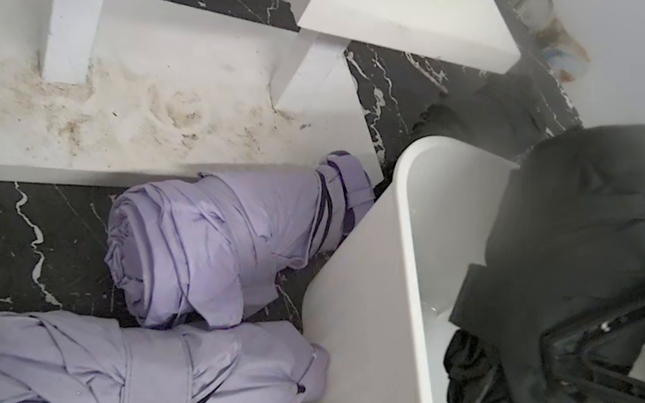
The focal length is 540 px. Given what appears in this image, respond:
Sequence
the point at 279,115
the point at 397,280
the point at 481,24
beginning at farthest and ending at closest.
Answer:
1. the point at 279,115
2. the point at 481,24
3. the point at 397,280

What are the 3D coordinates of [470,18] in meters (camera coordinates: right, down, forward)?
(0.086, -0.099, 0.314)

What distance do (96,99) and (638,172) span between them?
0.981 feet

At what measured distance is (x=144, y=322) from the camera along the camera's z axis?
277 millimetres

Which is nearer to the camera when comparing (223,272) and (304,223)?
(223,272)

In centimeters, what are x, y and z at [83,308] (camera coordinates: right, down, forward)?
(-12.8, 5.4, 28.9)

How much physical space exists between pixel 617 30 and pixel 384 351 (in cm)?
67.3

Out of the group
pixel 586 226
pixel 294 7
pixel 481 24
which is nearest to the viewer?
pixel 586 226

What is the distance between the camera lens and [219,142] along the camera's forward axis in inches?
14.57

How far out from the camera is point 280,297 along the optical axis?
35.3 centimetres

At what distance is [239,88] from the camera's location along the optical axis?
1.327ft

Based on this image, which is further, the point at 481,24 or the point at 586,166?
the point at 481,24

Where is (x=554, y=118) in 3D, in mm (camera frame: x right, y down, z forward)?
(290, -97, 670)

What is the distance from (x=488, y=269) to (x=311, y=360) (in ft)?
0.346

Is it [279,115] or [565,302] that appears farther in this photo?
[279,115]

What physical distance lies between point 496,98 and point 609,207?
1.239 ft

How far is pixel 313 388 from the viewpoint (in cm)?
27.5

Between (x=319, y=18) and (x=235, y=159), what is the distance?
137mm

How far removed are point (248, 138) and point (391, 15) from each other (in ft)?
0.489

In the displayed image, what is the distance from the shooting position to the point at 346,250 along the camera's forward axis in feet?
0.979

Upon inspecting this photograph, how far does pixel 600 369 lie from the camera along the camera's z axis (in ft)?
0.662

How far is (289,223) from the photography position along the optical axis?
331 millimetres

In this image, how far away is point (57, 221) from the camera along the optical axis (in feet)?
1.000
